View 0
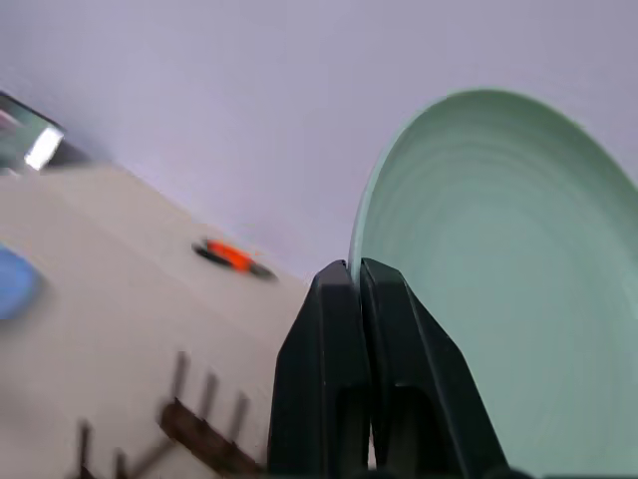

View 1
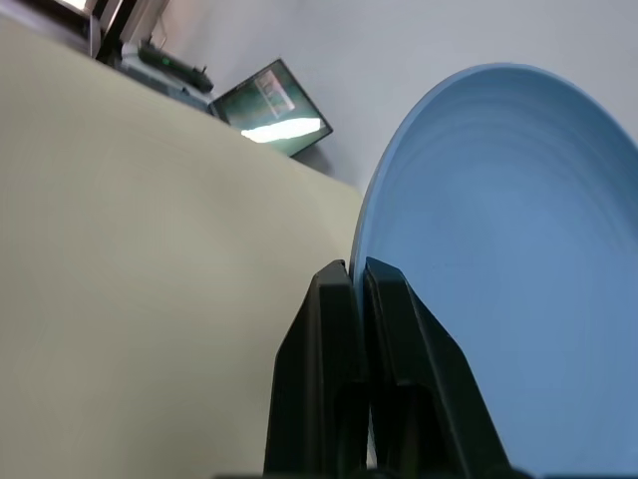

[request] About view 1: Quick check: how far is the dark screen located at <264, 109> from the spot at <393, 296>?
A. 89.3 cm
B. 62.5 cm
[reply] A
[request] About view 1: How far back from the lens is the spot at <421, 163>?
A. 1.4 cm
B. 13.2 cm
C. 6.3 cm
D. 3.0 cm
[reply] B
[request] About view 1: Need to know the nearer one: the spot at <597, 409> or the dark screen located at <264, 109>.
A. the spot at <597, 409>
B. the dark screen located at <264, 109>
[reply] A
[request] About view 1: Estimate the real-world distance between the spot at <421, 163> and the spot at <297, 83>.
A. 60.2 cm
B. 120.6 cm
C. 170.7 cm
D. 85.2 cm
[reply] D
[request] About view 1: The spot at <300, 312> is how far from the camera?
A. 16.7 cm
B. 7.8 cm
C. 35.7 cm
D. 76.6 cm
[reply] B
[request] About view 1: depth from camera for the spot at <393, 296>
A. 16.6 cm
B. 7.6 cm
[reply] B
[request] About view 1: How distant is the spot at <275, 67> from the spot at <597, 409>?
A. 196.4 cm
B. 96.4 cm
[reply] B
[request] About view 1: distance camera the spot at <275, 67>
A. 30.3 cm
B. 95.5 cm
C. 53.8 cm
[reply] B
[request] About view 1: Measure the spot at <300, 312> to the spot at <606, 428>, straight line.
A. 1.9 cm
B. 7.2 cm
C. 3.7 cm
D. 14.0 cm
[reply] D
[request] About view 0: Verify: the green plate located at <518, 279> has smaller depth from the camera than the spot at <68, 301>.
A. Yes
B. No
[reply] A
